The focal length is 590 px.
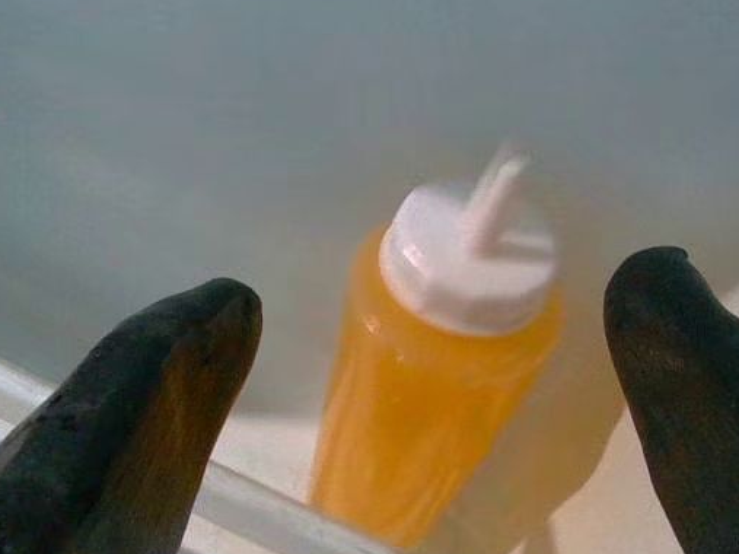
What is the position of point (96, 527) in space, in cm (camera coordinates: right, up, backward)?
(-2.7, -2.4, -5.7)

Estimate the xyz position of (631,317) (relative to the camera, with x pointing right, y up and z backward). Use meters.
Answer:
(0.040, -0.006, -0.090)

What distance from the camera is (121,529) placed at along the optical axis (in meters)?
0.062

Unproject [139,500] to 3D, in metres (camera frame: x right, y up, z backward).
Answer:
(-0.026, -0.025, -0.065)

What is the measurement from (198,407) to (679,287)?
7.1 centimetres

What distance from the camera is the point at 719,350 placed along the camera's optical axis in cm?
7.2

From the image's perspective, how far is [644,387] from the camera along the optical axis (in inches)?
3.43

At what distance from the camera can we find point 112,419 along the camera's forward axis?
62 mm

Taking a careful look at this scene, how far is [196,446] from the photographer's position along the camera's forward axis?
0.082 m

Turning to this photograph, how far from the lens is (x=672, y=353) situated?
0.078 m

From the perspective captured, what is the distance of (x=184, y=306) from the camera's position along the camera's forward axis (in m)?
0.085

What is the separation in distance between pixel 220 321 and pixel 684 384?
0.065 m

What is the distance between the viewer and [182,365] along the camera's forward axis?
74mm

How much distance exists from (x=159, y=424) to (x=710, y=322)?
2.80 inches

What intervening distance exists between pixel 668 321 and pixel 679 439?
1.6 centimetres

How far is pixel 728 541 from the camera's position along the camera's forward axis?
6.9 cm

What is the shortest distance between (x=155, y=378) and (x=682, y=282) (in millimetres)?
74
